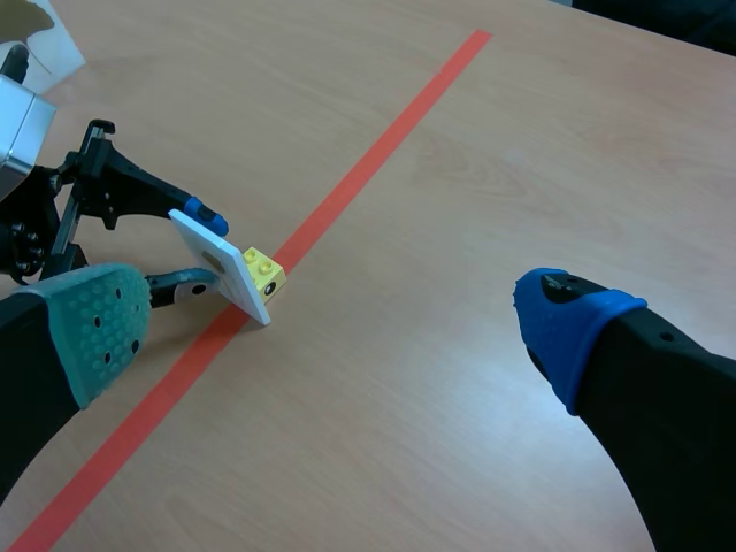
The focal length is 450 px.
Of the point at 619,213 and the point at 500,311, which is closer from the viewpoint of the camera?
the point at 500,311

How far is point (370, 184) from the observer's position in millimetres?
390

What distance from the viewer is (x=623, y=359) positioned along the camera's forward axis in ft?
0.256

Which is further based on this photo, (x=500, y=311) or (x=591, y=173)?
(x=591, y=173)

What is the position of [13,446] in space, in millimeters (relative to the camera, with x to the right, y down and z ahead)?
(-64, 31, 78)

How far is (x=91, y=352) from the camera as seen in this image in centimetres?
9.4

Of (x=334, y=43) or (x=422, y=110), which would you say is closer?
(x=422, y=110)

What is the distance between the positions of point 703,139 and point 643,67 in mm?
107

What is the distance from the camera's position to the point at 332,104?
44.1 cm

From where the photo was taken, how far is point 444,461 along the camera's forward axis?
27.9 centimetres

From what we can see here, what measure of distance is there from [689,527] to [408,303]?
0.269 meters

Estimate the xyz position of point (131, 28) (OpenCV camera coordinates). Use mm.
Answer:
(-280, -283, 510)

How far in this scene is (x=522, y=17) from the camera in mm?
506

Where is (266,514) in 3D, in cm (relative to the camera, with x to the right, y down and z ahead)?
(-6.5, 14.4, 26.6)

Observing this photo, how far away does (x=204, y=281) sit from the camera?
28.9cm

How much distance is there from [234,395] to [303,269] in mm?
105

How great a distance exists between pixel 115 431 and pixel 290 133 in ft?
0.930

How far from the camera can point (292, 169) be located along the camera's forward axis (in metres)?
0.399

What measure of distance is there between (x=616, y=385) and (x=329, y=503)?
233 mm

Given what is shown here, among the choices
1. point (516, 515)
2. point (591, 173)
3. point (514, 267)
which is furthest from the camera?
point (591, 173)

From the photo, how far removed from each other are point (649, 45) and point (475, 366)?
1.374 ft

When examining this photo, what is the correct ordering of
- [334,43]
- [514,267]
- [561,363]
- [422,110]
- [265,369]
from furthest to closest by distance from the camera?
[334,43] > [422,110] > [514,267] > [265,369] > [561,363]

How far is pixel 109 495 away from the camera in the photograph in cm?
27.2
